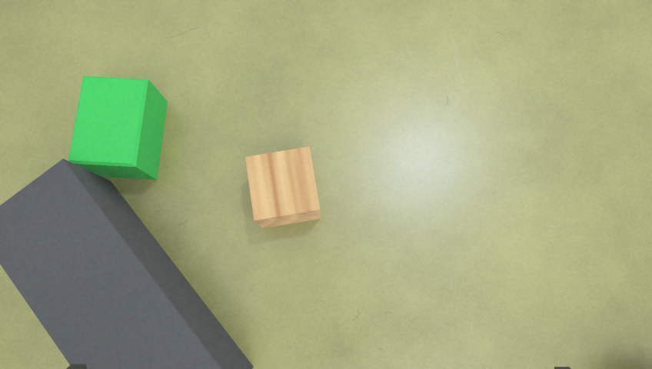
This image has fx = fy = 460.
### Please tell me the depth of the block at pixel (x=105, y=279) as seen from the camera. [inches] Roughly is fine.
around 7 inches

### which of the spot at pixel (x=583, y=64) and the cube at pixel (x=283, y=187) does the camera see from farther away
the spot at pixel (x=583, y=64)

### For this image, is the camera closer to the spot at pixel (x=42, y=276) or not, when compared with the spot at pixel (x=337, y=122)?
yes

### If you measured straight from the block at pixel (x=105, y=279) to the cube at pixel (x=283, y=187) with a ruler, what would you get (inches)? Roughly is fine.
around 3 inches

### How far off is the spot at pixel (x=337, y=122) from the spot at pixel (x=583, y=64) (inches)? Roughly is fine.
around 5 inches

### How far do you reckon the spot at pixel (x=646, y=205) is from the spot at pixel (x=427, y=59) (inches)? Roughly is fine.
around 5 inches

